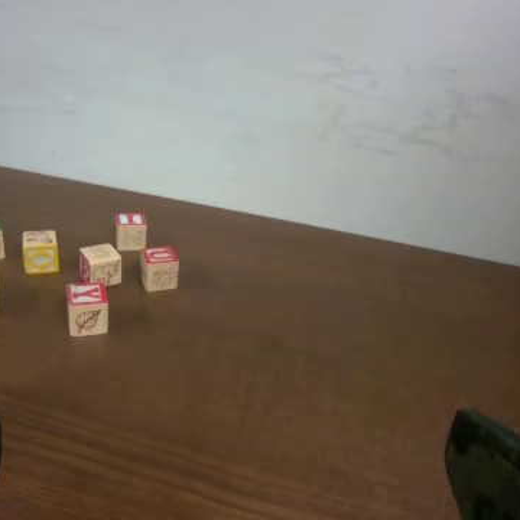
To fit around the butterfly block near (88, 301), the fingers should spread 0.030 metres.
